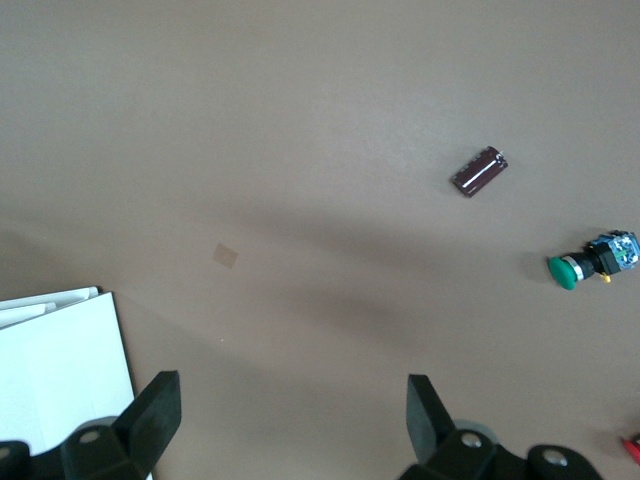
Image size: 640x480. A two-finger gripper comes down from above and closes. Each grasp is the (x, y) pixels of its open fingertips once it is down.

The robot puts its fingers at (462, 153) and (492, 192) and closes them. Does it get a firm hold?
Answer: Yes

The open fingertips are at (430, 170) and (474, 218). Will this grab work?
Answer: No

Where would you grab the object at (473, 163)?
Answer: [[461, 156], [493, 189]]

